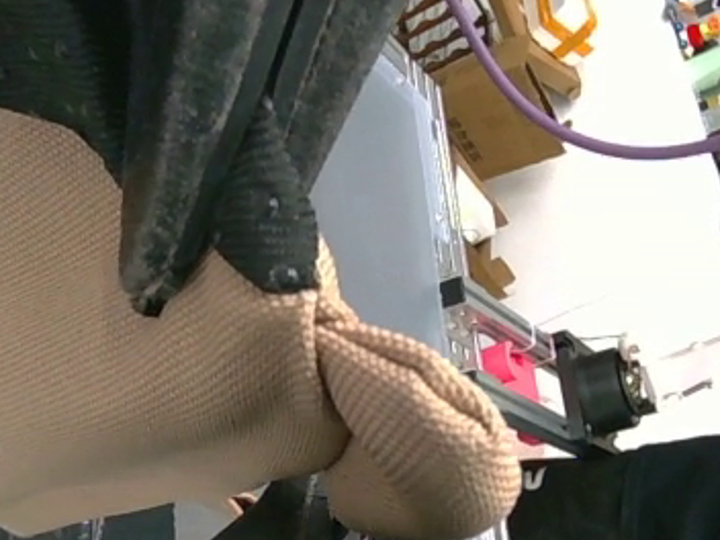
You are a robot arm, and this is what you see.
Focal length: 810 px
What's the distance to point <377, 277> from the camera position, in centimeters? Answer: 75.1
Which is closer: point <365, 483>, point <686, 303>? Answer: point <365, 483>
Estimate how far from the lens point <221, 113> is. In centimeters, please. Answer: 6.9
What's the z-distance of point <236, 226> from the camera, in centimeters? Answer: 7.4
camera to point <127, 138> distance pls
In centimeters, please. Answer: 7.9
